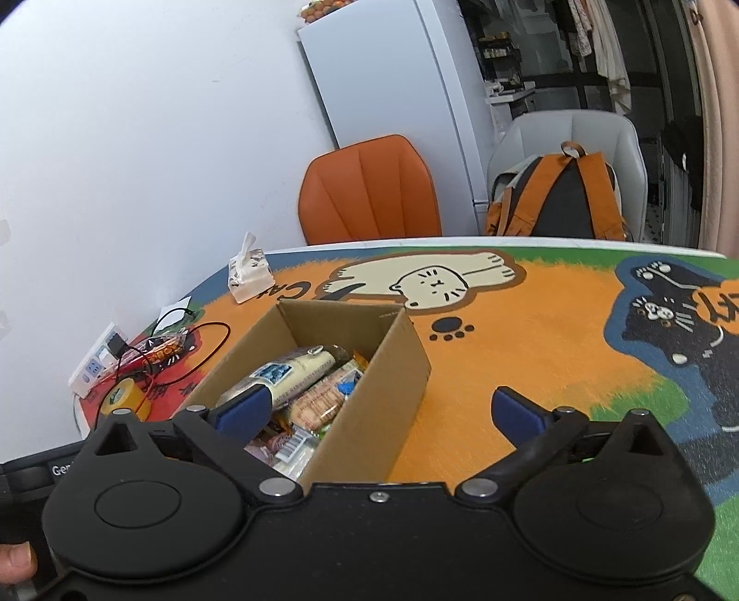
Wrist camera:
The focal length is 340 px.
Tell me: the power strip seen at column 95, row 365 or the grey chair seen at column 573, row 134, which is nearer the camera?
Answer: the power strip
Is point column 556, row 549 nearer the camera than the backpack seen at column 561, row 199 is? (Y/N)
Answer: Y
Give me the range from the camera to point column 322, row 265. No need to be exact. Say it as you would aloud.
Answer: sixty-nine centimetres
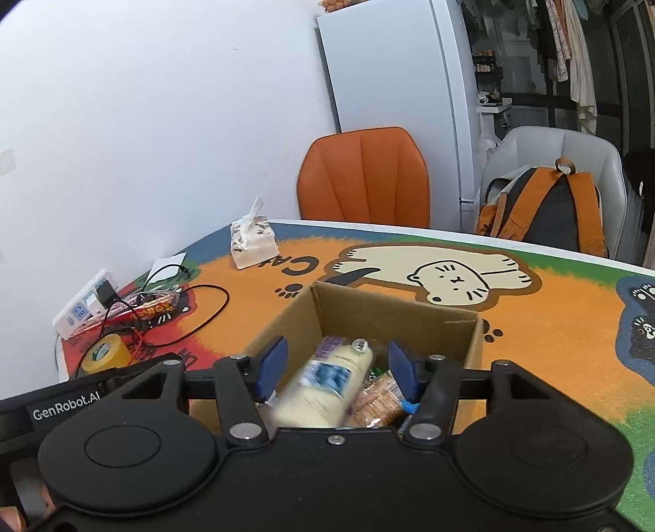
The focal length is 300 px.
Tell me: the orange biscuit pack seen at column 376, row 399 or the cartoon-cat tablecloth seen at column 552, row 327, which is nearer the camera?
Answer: the orange biscuit pack
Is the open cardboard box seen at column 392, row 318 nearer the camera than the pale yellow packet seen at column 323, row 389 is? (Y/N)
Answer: N
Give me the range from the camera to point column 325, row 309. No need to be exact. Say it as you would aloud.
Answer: twenty-nine centimetres
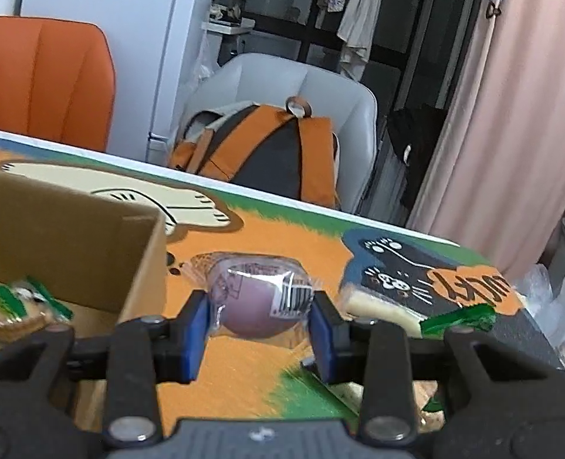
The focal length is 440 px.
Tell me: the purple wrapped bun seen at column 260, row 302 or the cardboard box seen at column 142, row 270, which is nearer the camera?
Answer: the purple wrapped bun
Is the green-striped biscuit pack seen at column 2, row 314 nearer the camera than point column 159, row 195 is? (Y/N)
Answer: Y
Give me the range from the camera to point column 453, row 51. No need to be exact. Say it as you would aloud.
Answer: two hundred forty-four centimetres
